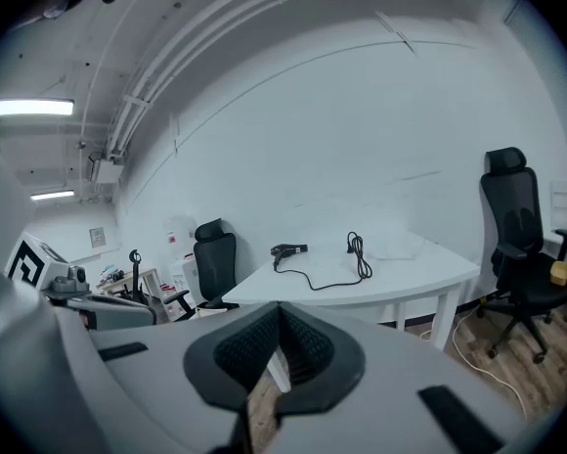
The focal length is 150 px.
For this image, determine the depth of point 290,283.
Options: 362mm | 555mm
555mm
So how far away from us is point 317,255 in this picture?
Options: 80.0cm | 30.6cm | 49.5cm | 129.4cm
80.0cm
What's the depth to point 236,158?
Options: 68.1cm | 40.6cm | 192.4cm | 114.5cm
114.5cm
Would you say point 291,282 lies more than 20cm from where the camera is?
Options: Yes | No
Yes
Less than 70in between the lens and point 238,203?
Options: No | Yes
Yes
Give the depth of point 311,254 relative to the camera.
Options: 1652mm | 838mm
838mm
